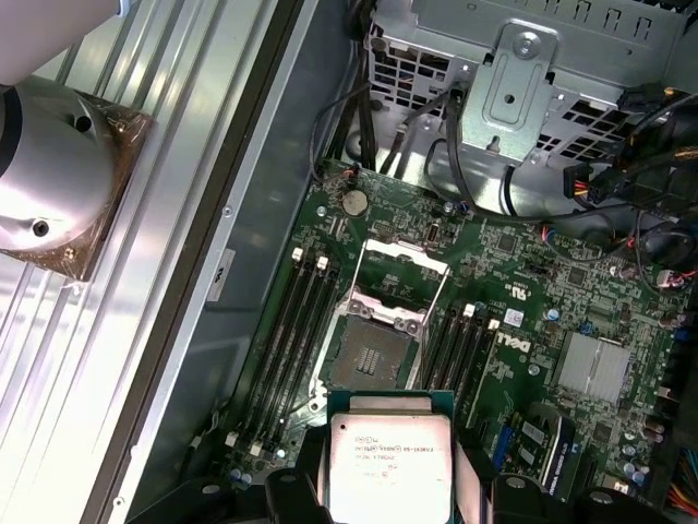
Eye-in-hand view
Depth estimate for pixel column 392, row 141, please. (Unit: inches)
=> 14.5 inches
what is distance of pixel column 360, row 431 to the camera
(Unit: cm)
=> 14.6 centimeters
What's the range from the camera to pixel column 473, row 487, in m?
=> 0.120 meters
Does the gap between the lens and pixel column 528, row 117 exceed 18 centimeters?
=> yep
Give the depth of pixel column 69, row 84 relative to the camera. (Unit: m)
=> 0.396 meters
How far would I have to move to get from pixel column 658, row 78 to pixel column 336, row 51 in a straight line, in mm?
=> 204 millimeters
